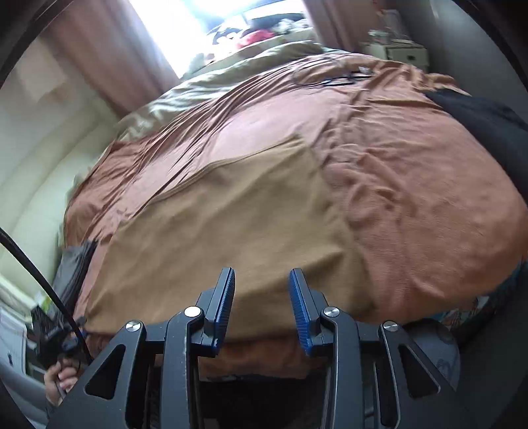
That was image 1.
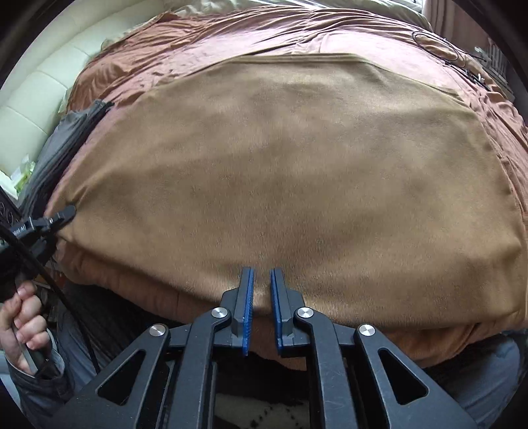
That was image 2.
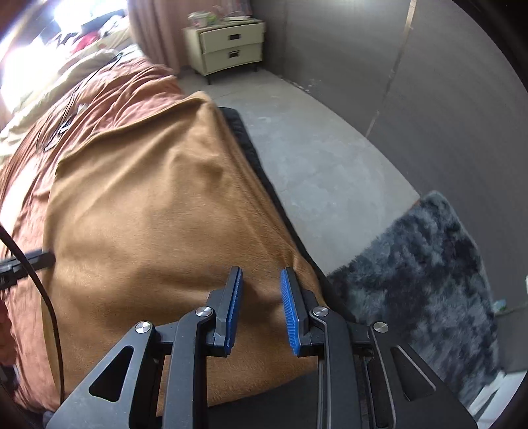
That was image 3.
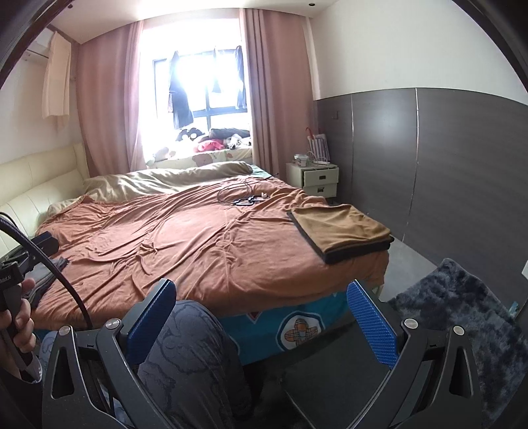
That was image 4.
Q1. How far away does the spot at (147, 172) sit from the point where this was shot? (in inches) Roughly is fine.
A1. 55 inches

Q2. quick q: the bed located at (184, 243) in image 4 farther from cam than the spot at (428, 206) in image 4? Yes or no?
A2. no

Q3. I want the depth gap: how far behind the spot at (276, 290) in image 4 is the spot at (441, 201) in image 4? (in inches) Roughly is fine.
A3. 20 inches

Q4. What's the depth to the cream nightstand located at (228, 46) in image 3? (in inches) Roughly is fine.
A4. 38 inches

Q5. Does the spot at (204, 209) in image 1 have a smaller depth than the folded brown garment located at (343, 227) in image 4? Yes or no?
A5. yes

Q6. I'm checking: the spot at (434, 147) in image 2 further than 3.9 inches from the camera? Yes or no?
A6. yes

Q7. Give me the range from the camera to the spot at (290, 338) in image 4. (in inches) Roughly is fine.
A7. 21 inches

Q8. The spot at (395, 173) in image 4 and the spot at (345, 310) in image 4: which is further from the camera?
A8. the spot at (395, 173) in image 4

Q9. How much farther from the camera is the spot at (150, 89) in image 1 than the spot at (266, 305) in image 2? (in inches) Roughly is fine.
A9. 43 inches

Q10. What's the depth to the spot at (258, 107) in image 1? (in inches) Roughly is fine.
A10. 24 inches

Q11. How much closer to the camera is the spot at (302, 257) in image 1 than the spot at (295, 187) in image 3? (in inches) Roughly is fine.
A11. 23 inches

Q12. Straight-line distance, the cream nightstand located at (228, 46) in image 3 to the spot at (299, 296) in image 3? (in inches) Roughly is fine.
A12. 56 inches

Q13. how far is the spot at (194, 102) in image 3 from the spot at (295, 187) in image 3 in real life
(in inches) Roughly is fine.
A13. 24 inches

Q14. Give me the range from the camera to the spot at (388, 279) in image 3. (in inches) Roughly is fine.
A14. 24 inches

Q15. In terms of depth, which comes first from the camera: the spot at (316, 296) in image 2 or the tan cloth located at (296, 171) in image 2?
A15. the spot at (316, 296) in image 2

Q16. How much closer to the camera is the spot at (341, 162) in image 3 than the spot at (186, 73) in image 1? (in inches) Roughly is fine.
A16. 19 inches

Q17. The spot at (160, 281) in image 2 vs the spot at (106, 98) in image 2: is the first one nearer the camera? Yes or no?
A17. yes

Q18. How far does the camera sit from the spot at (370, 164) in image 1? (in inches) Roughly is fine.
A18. 9 inches

